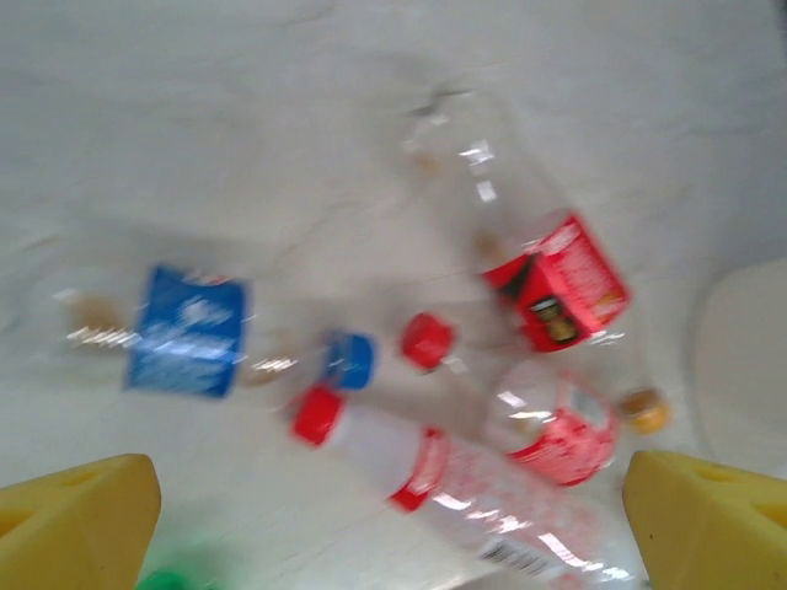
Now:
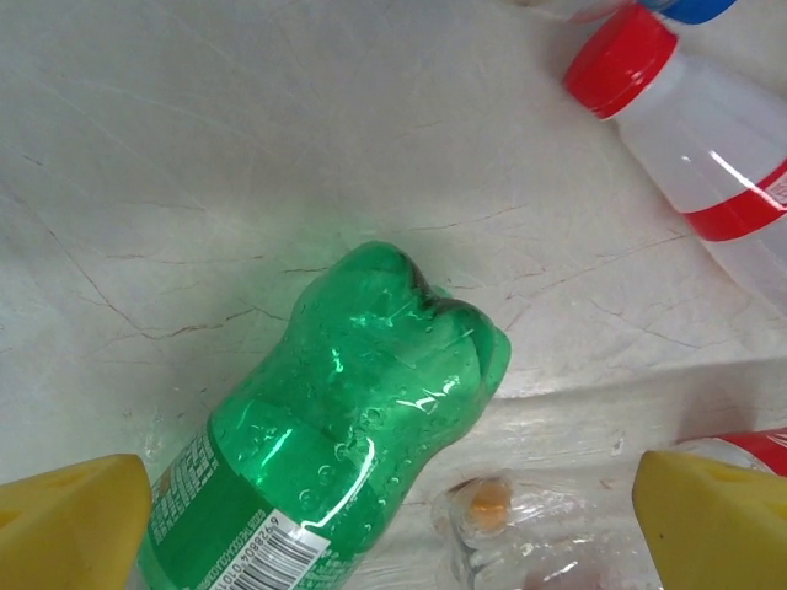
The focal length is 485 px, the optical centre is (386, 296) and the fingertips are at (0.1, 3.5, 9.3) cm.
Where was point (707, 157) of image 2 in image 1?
[379, 467]
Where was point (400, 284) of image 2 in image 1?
out of view
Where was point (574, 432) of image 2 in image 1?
out of view
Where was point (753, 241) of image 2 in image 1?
[423, 512]
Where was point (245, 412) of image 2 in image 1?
out of view
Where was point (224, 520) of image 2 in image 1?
out of view
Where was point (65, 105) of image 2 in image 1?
out of view
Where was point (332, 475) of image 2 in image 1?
out of view
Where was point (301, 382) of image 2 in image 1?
out of view
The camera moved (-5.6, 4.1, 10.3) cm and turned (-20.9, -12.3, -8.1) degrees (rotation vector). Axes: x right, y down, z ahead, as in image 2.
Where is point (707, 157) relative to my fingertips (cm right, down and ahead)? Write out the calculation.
Match in image 1: (379, 467)
Lens distortion: small
Corrected for the turn = (379, 467) rotated by (20.9, 12.3, 8.1) degrees = (472, 289)
Parallax in x = 472 - 707 = -235 px
Pixels from centre = 472 - 386 = 86 px
Depth = (focal length * move right - pixels from centre * move ahead) / parallax = (485 * (-5.6) - 86 * 10.3) / (-235) = (-2716 - 885.8) / (-235) = -3601.8 / (-235) = 15.3 cm
Right of the camera: about 10.3 cm
Down from the camera: about -4.5 cm
From the fingertips = (right, down, depth) - fingertips = (10.3, -4.5, 15.3) - (0.1, 3.5, 9.3) = (10.2, -8.0, 6.0) cm
Between the fingers? no
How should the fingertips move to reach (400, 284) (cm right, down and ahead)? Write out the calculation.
Match in image 1: out of view, so can't triangulate
Estimated depth: about 12.3 cm
Right of the camera = (x - centre x) * depth / focal length = (400 - 386) * 12.3 / 485 = 0.4 cm
Down from the camera = (y - centre y) * depth / focal length = (284 - 296) * 12.3 / 485 = -0.3 cm
From the fingertips = (right, down, depth) - fingertips = (0.4, -0.3, 12.3) - (0.1, 3.5, 9.3) = (0.3, -3.8, 3.0) cm
Between the fingers? no
